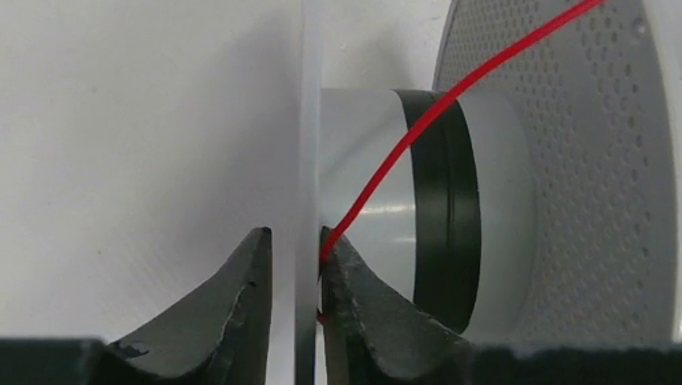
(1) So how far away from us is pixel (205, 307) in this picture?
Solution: 89 mm
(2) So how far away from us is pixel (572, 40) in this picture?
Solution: 145 mm
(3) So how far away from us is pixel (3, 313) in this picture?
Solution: 286 mm
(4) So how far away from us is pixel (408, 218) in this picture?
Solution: 166 mm
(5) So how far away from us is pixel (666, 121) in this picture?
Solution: 113 mm
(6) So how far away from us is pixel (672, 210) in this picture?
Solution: 111 mm
